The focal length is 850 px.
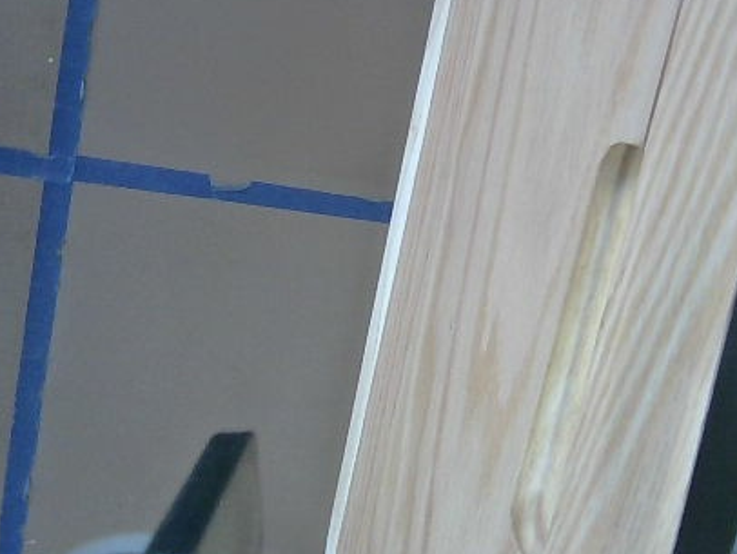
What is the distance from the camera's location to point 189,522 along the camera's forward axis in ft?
0.388

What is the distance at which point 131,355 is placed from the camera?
0.356m

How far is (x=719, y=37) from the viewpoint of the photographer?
0.622 ft

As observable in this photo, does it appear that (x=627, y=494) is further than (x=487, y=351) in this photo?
No

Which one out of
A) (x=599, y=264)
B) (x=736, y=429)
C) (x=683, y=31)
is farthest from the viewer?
(x=599, y=264)

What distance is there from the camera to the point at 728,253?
0.182 meters

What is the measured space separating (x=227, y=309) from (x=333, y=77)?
0.347 feet

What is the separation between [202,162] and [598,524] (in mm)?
206

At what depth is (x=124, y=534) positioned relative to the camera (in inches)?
14.86

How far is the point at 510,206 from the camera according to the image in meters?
0.275

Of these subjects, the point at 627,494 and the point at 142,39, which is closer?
the point at 627,494

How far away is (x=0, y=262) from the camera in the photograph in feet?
1.083

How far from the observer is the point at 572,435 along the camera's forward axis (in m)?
0.233

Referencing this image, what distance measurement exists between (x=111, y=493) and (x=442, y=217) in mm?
182

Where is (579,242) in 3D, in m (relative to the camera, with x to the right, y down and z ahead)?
(0.060, -0.010, 0.237)

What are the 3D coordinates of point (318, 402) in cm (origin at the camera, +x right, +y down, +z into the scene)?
(-2.2, 5.6, 38.8)

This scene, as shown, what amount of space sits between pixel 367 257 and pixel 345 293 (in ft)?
0.061

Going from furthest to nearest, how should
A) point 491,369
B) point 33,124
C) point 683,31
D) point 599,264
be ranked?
point 33,124
point 491,369
point 599,264
point 683,31

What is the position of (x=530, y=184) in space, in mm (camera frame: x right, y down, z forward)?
(51, -29, 265)

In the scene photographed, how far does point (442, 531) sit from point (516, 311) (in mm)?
88

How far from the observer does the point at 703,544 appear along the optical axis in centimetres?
13.9

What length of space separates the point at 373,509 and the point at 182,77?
0.625 ft

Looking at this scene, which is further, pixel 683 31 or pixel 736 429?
pixel 683 31
